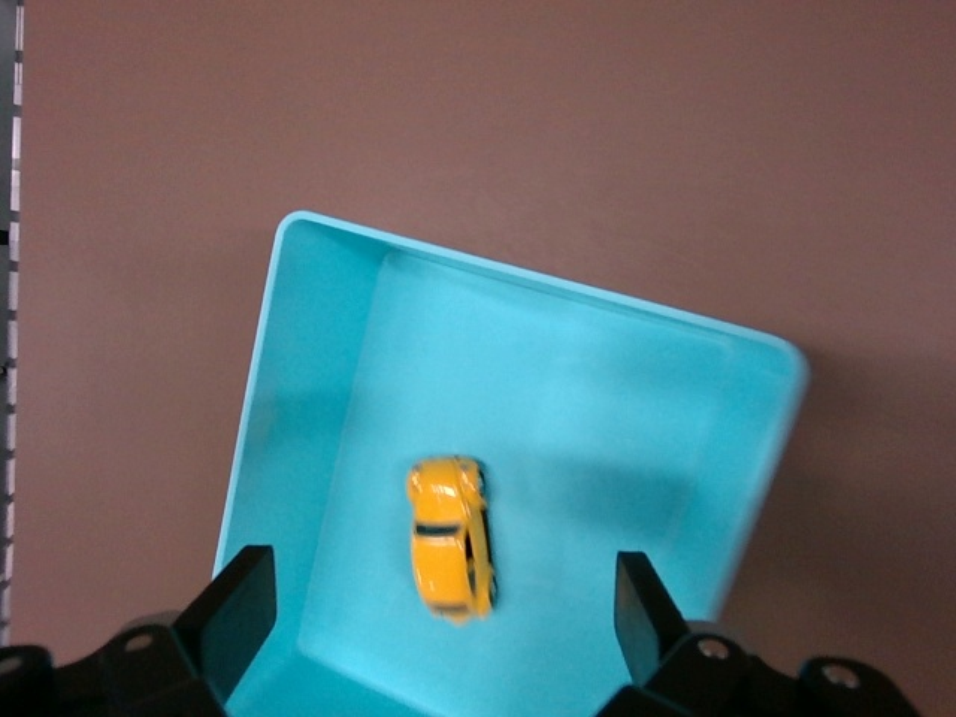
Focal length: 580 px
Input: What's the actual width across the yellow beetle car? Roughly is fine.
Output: Approximately 2 inches
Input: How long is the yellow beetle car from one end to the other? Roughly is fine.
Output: Approximately 4 inches
